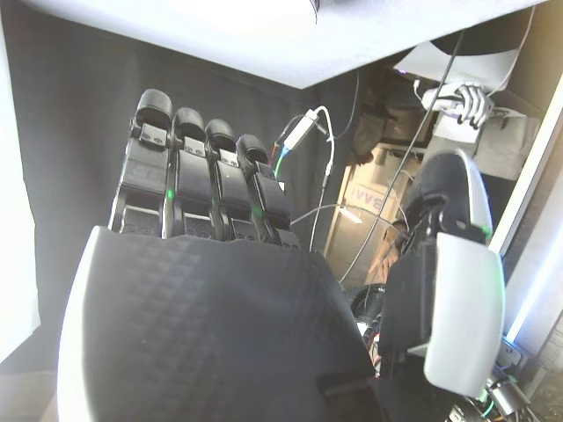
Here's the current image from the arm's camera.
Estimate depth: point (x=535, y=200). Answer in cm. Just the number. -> 37.9
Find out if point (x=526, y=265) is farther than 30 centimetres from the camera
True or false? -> True.
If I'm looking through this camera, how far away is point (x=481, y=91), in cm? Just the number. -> 80.0
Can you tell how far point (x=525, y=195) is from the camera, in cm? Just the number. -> 38.9
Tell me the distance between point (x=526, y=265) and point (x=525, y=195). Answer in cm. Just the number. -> 9.4
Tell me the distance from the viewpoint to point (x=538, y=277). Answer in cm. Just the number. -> 36.2
